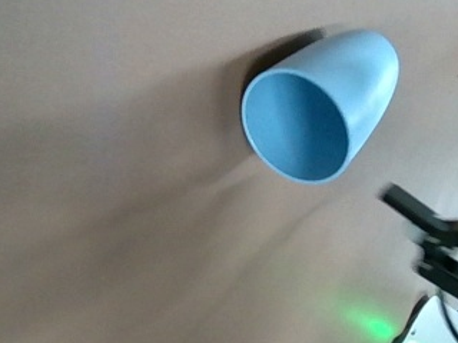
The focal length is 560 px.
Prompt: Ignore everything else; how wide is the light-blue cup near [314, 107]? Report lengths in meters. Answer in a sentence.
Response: To fit around the light-blue cup near [314, 107], the fingers should spread 0.071 m.

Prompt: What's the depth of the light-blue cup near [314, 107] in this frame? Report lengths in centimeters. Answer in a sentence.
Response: The light-blue cup near [314, 107] is at a depth of 37.5 cm.

